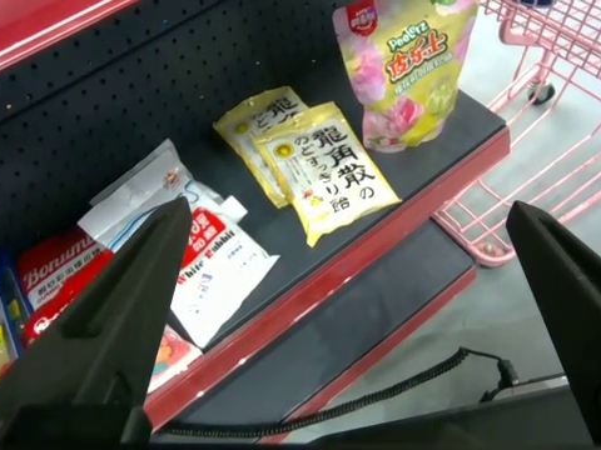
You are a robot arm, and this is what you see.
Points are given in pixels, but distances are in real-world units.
d(the spot at (398, 43), the spot at (309, 189))	0.20 metres
d(the spot at (453, 314), the spot at (382, 213))	0.53 metres
d(the spot at (190, 30), the spot at (38, 98))	0.19 metres
the spot at (382, 213) depth from viewpoint	0.52 metres
the spot at (309, 189) depth from viewpoint	0.52 metres
